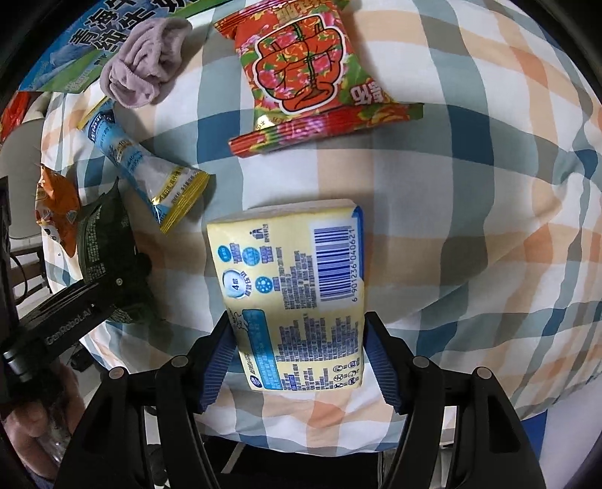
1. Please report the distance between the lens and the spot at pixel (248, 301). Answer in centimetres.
The depth is 9.3cm.
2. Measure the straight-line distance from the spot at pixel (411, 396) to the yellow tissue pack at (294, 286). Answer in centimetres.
approx 5.9cm
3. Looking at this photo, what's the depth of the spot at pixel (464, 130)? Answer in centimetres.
Somewhere near 8.9cm.
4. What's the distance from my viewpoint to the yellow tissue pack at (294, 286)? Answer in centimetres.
8.8cm or so.
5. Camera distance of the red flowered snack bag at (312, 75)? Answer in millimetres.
89mm, roughly.
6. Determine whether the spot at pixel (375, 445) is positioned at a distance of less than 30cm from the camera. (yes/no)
yes
